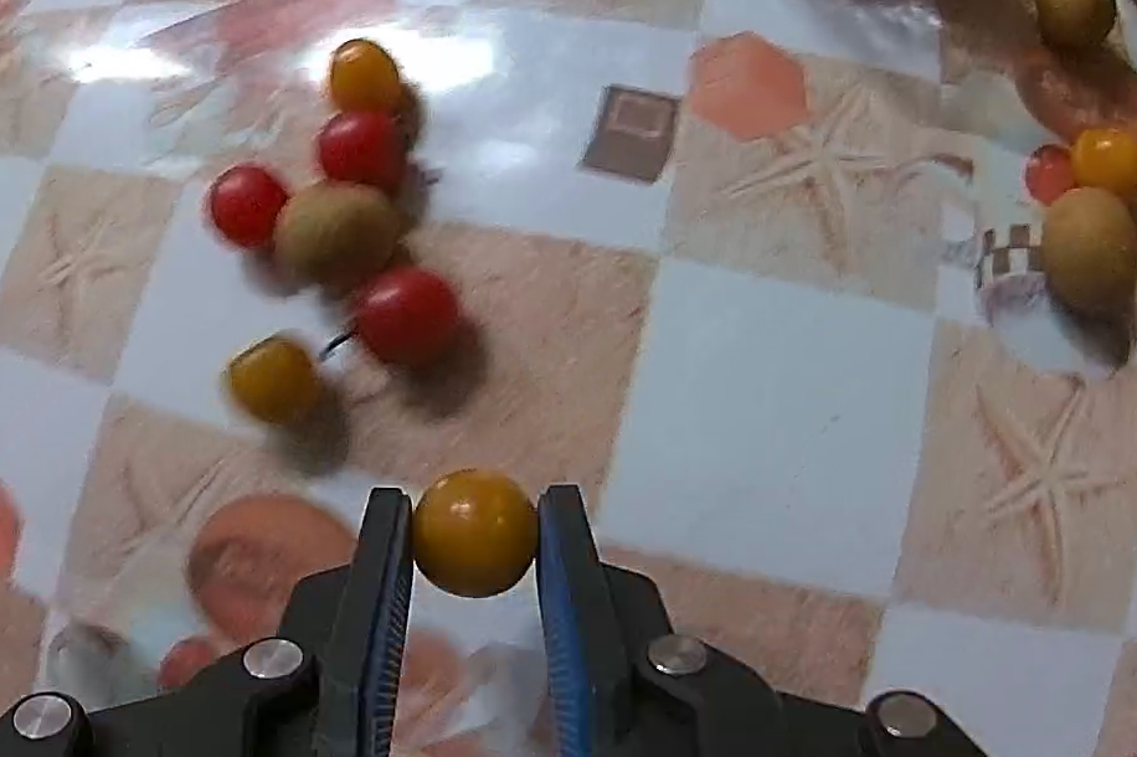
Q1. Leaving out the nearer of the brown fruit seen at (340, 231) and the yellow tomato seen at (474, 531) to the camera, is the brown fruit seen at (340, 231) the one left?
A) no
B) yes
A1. B)

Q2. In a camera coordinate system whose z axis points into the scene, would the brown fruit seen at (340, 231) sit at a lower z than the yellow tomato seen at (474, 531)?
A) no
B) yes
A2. A)

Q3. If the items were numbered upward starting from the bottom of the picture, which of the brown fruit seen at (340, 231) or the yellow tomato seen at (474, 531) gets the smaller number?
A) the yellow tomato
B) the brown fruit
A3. A)

